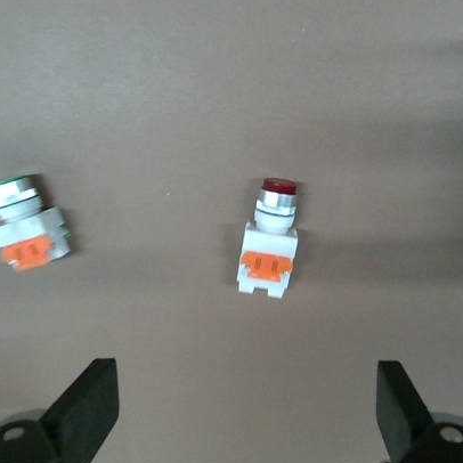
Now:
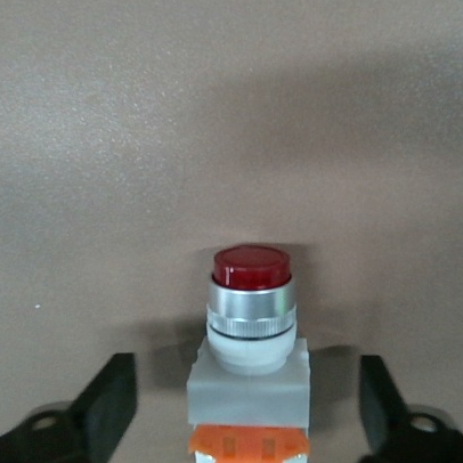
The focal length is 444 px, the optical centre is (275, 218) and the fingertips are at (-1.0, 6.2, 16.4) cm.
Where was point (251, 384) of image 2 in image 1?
[272, 235]
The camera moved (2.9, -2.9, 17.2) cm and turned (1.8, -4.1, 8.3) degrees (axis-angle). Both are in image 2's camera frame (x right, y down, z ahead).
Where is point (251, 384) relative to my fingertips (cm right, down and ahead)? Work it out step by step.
Same point in image 1: (272, 235)
Lens distortion: small
With the camera's turn undone = (272, 235) rotated by (-1.8, 4.1, -8.3) degrees = (307, 247)
Disparity in y = 247 - 384 = -137 px
Pixels from centre = 247 - 218 = 29 px
Depth = (focal length * move down - pixels from centre * move ahead) / disparity = (444 * (-2.9) - 29 * 17.2) / (-137) = (-1287.6 - 498.8) / (-137) = -1786.4 / (-137) = 13.0 cm
Right of the camera = (x - centre x) * depth / focal length = (251 - 275) * 13.0 / 444 = -0.7 cm
Down from the camera = (y - centre y) * depth / focal length = (384 - 218) * 13.0 / 444 = 4.9 cm
Offset = (right, down, depth) - fingertips = (-0.7, 4.9, 13.0) - (-1.0, 6.2, 16.4) = (0.3, -1.3, -3.4) cm
If I closed now, would that point be between the fingertips? maybe
